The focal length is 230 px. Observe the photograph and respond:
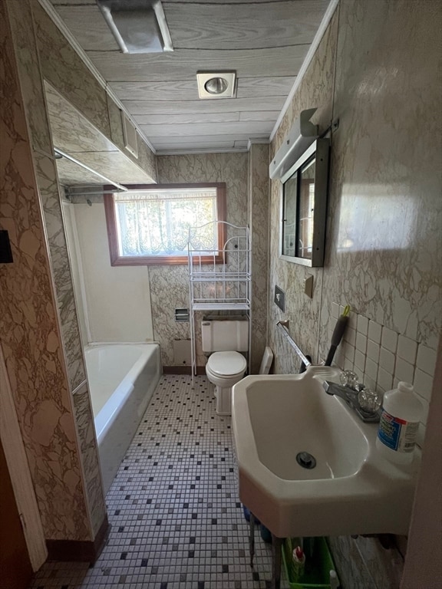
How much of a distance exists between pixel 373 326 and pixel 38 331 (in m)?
1.22

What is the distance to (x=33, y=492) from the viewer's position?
1.08 m

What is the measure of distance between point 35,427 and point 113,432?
2.19 feet

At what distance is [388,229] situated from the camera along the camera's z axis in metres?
0.66

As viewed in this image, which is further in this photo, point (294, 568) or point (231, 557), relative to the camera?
point (231, 557)

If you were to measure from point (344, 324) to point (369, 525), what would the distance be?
0.55m

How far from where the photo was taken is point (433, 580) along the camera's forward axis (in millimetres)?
361

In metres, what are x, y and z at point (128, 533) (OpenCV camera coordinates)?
(-0.50, 1.30, 1.27)

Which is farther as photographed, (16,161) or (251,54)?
(251,54)

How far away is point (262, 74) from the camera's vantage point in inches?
49.4

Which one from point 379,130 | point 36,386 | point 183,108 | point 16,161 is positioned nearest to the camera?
point 379,130

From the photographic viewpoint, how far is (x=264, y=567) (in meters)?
1.12

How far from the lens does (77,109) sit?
106 centimetres

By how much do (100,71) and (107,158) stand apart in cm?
52

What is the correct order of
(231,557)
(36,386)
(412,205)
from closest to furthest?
(412,205), (36,386), (231,557)

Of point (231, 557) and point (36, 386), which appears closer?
point (36, 386)

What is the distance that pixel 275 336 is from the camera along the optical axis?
2076mm

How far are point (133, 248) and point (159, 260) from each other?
0.37 m

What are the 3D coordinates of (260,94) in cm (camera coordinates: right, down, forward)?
(24, -124, 145)

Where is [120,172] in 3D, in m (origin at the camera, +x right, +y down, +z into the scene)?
(-0.86, -1.04, 2.00)

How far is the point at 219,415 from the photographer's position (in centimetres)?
213

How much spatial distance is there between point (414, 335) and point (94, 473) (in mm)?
1473

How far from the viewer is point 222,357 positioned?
232 centimetres
